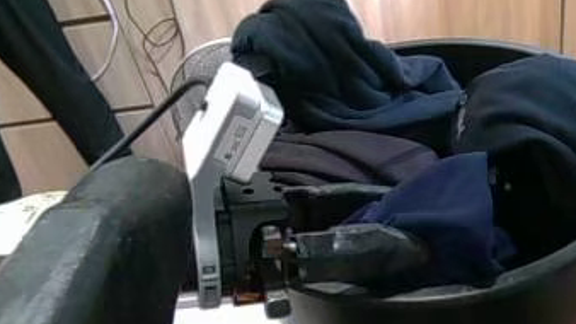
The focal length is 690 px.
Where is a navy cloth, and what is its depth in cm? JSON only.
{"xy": [333, 79], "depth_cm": 47.7}
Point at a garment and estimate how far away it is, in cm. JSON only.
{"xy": [19, 21], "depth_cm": 121.4}
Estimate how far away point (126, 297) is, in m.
0.071
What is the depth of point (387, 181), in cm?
42.7
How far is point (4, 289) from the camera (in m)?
0.064
